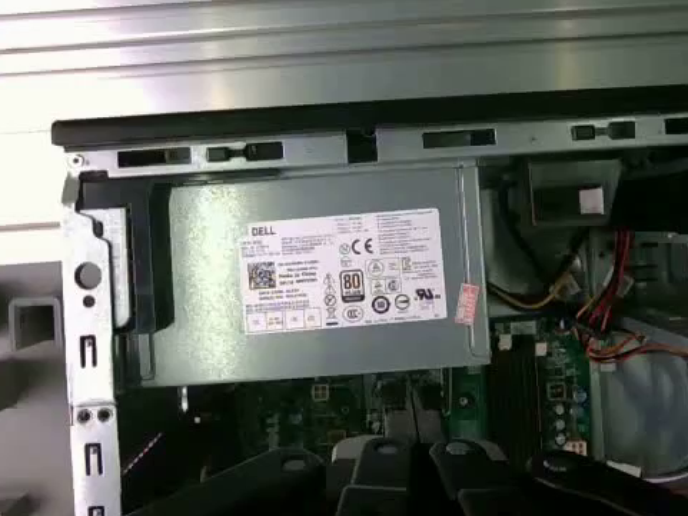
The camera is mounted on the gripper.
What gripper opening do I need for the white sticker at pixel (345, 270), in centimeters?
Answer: about 4.2 cm
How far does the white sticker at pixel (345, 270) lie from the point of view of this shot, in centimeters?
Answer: about 21.5 cm
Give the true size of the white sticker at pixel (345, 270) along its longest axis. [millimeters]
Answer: about 76 mm
